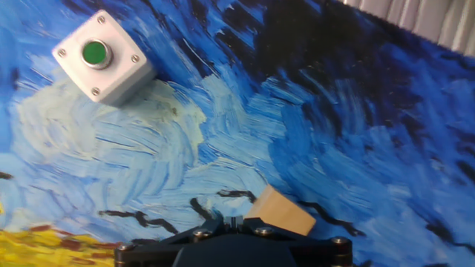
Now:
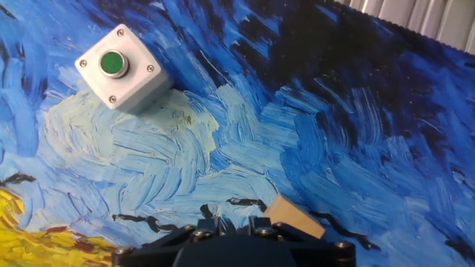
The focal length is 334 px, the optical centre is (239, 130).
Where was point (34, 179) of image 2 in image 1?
[11, 176]
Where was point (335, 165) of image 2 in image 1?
[321, 155]
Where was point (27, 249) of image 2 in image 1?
[8, 250]
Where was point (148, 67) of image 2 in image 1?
[133, 57]
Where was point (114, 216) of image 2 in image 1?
[100, 212]
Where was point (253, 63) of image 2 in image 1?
[239, 53]
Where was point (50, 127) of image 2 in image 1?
[25, 120]
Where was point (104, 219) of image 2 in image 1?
[90, 216]
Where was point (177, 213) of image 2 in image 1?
[167, 208]
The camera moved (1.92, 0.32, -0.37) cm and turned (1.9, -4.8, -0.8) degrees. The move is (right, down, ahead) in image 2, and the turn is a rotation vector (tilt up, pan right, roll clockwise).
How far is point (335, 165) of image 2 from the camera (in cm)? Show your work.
Match in image 1: (321, 155)
Lens distortion: small
With the camera's turn undone = (321, 155) rotated by (-1.9, 4.8, 0.8) degrees = (351, 168)
Disparity in x = 351 - 335 = 16 px
Pixels from centre = 351 - 239 = 112 px
Depth = (focal length * move right - pixels from centre * move ahead) / disparity = (334 * 1.92 - 112 * (-0.37)) / 16 = (641.28 - (-41.44)) / 16 = 682.72 / 16 = 42.7 cm
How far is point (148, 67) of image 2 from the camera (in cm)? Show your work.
Match in image 1: (133, 57)
Lens distortion: small
With the camera's turn undone = (133, 57) rotated by (-1.9, 4.8, 0.8) degrees = (165, 69)
Disparity in x = 165 - 148 = 17 px
Pixels from centre = 165 - 239 = -74 px
Depth = (focal length * move right - pixels from centre * move ahead) / disparity = (334 * 1.92 - (-74) * (-0.37)) / 17 = (641.28 - 27.38) / 17 = 613.9 / 17 = 36.1 cm
